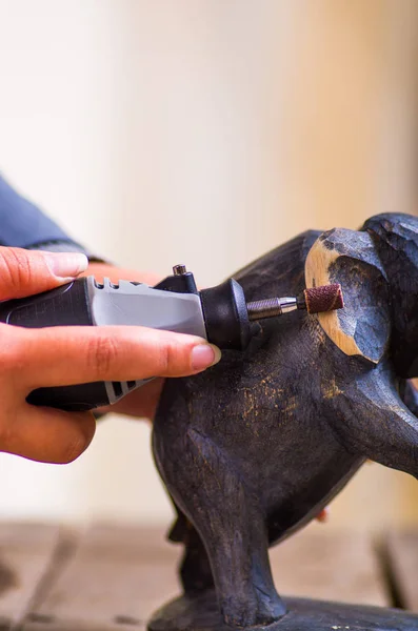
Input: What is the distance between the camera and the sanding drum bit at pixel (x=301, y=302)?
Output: approx. 43.2 centimeters
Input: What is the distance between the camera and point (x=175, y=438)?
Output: approx. 45.8 centimeters
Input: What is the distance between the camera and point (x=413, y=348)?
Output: approx. 44.5 centimeters
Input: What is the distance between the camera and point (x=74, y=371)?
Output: approx. 41.6 centimeters
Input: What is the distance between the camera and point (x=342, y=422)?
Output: approx. 42.9 centimeters
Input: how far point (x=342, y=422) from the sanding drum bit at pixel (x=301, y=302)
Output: approx. 4.3 centimeters
